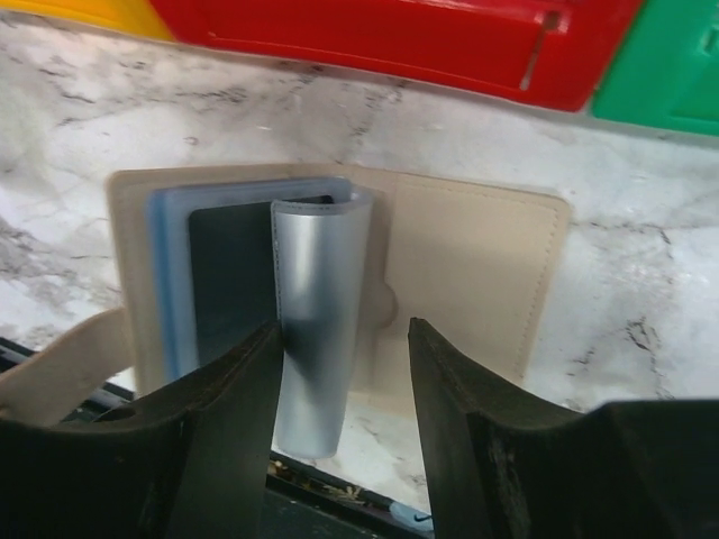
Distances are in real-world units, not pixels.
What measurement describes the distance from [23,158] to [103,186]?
1.94 inches

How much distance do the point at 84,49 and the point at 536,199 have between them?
191 mm

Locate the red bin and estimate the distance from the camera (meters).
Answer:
(371, 45), 0.113 meters

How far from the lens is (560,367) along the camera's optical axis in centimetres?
16.8

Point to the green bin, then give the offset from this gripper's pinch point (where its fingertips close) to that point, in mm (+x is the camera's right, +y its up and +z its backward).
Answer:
(663, 67), offset (67, 61, 60)

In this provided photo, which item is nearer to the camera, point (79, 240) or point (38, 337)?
point (79, 240)

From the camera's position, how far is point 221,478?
82 mm

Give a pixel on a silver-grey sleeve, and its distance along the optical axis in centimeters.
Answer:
[320,258], 13.8 centimeters

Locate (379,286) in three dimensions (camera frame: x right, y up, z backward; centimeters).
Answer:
(0.7, -0.6, -17.9)

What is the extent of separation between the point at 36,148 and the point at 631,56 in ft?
0.801

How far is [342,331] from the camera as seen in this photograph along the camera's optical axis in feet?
0.499

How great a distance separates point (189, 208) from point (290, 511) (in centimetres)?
19.7

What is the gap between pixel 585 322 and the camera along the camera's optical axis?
15.9cm

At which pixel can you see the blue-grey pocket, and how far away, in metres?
(169,270), 0.131 metres

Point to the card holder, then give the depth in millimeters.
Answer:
(472, 270), 165 millimeters

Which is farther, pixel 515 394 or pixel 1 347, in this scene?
pixel 1 347

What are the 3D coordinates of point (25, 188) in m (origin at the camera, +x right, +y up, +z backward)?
(-0.171, 0.043, -0.221)

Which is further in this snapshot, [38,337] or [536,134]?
[38,337]

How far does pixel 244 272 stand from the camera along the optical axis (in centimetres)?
14.6

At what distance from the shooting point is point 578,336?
16.1 centimetres

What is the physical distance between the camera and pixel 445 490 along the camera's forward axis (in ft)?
0.283

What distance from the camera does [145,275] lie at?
5.15 inches
